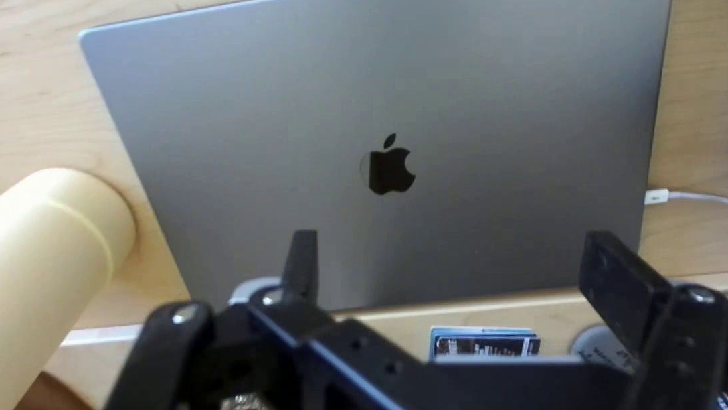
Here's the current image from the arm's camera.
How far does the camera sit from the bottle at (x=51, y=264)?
29.0 centimeters.
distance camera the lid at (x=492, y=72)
30.7 centimeters.
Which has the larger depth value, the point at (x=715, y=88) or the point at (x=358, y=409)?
The point at (x=715, y=88).
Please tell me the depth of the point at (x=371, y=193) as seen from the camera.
35.3 centimeters.
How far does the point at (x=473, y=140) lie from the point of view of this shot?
33.2 centimeters.
